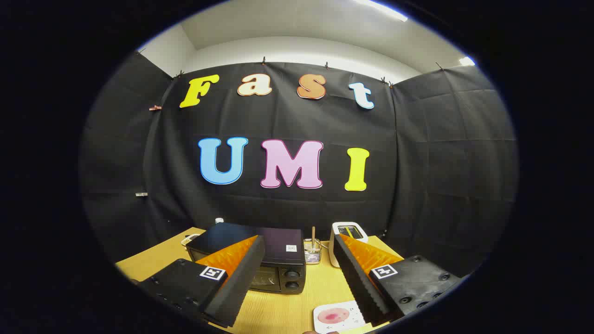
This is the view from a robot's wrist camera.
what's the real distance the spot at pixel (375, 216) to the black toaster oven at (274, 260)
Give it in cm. That's roughly 86.4 cm.
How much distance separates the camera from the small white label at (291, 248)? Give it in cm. The camera is 35.9 cm from the small white label at (291, 248).
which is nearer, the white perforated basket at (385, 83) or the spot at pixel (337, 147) No white perforated basket in view, so I can't say.
